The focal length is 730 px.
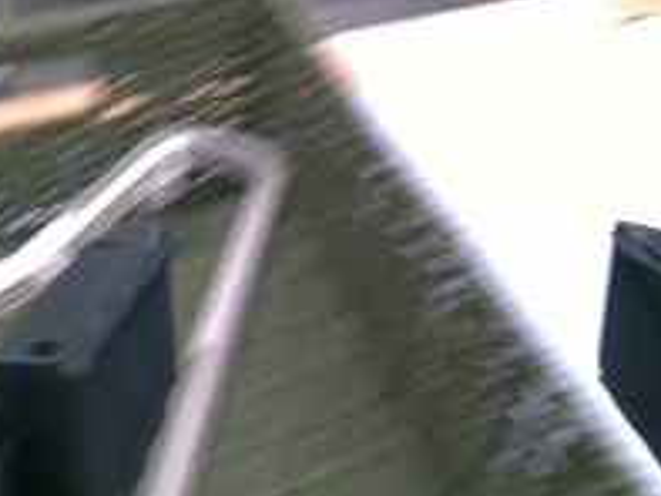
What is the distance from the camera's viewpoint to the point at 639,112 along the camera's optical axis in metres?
0.48

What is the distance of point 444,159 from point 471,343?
0.22 m

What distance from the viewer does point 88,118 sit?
342 millimetres

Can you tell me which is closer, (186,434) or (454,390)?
(454,390)

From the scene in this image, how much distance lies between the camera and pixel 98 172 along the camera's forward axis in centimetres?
36.4

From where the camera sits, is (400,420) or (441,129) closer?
(400,420)

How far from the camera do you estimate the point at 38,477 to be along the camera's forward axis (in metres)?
0.07

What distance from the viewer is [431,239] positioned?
238mm

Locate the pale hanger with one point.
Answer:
(243,253)

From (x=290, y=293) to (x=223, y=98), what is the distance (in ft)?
0.34

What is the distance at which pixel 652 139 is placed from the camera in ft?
1.51

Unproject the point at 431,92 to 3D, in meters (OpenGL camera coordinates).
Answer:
(0.067, 0.105, -0.486)

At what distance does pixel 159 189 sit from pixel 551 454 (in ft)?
0.74

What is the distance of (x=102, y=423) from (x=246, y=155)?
0.32 m

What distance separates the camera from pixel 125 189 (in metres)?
0.33

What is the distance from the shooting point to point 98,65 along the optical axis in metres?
0.33

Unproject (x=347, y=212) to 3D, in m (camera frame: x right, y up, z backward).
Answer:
(0.007, 0.015, -0.307)

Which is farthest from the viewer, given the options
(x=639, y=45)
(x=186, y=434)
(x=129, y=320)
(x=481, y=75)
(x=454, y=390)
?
(x=639, y=45)
